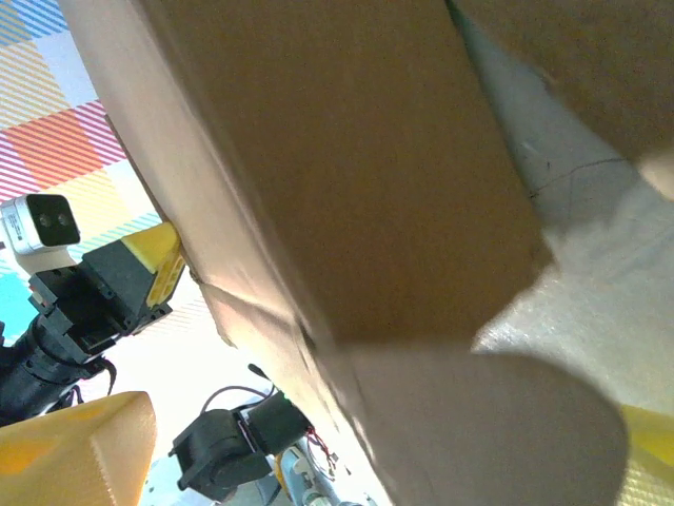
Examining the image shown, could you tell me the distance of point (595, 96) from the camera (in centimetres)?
6.7

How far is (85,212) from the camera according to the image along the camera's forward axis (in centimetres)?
61.2

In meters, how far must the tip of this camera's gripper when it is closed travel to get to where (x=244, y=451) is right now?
0.420

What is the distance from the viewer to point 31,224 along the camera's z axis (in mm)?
302

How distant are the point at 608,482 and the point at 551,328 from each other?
4.0 centimetres

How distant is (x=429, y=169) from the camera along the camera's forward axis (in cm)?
8.0

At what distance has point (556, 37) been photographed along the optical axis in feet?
0.221

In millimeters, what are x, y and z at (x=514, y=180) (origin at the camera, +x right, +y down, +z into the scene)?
(38, -15, 86)

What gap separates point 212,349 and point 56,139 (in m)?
0.428

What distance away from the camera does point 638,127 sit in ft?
0.208

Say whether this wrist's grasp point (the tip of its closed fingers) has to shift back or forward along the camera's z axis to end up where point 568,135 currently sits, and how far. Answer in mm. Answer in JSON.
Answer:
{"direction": "back", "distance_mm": 19}

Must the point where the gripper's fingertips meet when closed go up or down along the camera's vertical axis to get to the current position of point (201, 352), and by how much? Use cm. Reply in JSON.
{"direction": "down", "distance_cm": 14.8}

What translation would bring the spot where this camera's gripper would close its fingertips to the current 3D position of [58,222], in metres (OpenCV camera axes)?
(-0.217, -0.060, 0.230)

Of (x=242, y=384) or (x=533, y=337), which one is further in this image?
(x=242, y=384)

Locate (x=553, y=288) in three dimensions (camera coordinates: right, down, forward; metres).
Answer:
(0.051, 0.008, 0.094)

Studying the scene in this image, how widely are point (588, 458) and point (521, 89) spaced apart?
67 mm

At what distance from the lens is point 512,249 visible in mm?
88

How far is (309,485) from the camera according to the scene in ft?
2.936

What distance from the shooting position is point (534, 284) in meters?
0.094

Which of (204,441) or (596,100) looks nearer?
(596,100)

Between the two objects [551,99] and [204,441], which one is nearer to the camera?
[551,99]

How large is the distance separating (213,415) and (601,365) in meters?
0.472

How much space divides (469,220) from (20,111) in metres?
0.661

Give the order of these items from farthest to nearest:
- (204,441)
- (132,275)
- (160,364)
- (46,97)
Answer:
1. (160,364)
2. (46,97)
3. (204,441)
4. (132,275)

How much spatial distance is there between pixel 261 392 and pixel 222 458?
37.2 cm

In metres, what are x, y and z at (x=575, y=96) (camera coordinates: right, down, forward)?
(0.041, -0.027, 0.069)

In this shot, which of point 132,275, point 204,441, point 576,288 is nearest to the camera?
point 576,288
